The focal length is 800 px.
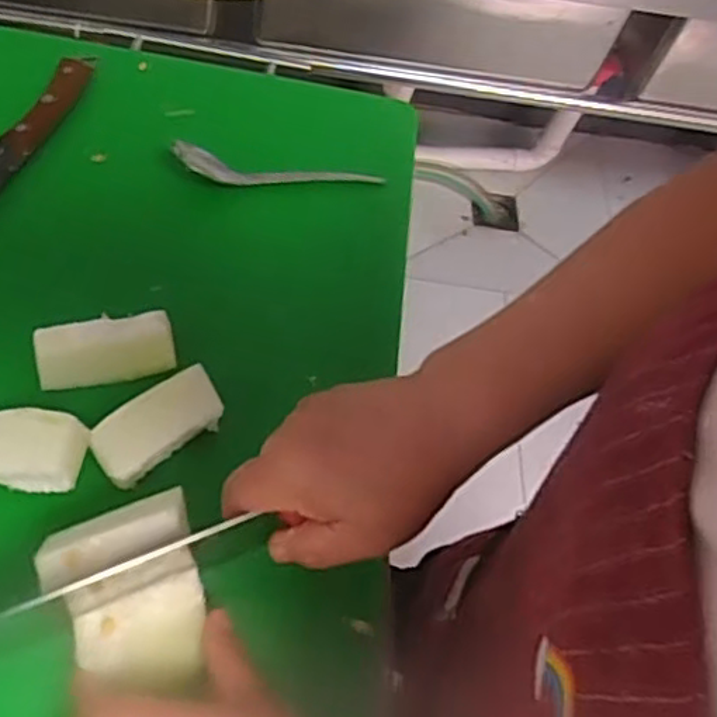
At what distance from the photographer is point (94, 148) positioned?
23.58 inches

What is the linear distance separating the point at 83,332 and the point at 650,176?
1.775m

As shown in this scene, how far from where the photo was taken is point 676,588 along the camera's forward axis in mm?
230

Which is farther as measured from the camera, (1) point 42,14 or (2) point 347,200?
(1) point 42,14

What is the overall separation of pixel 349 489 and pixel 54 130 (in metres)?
0.395

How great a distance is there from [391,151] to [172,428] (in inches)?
12.41

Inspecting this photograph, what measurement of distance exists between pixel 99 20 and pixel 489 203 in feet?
3.462

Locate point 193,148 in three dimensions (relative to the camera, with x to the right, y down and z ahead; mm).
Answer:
(-130, -166, 598)

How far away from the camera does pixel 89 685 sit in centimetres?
40.3

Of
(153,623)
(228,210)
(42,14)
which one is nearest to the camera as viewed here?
(153,623)

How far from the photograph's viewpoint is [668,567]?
23.5cm

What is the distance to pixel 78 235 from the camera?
0.573m

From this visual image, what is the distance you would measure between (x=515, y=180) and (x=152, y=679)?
1.675 meters

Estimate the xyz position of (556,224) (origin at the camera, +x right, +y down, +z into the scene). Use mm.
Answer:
(442, -319, 1888)

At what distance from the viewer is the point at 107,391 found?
1.689 feet

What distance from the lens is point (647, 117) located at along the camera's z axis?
1.216 metres

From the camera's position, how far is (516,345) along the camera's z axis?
1.204 feet

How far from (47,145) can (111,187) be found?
62 millimetres

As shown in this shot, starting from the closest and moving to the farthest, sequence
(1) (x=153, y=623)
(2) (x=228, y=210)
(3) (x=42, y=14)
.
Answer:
(1) (x=153, y=623)
(2) (x=228, y=210)
(3) (x=42, y=14)

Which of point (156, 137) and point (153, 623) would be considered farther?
point (156, 137)

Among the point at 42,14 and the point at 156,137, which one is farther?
the point at 42,14

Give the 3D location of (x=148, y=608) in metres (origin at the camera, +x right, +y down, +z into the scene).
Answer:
(-0.109, 0.123, 0.425)

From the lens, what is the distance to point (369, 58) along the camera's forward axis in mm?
1126
